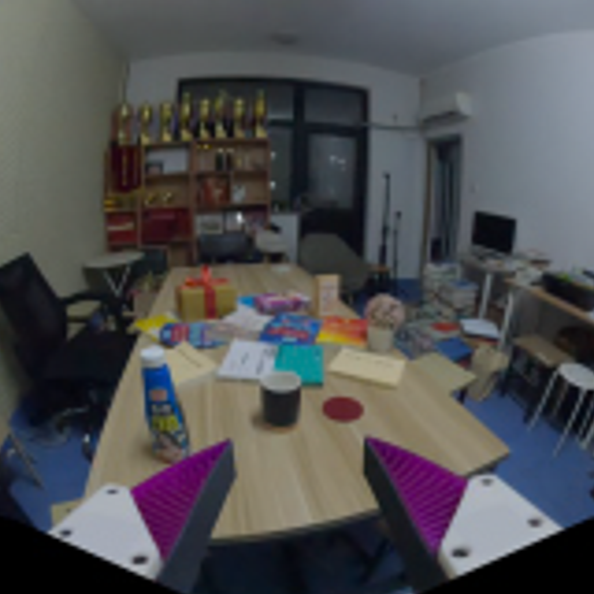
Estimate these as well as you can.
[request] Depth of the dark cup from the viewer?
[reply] around 0.58 m
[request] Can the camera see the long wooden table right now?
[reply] yes
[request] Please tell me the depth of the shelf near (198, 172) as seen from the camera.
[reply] around 3.17 m
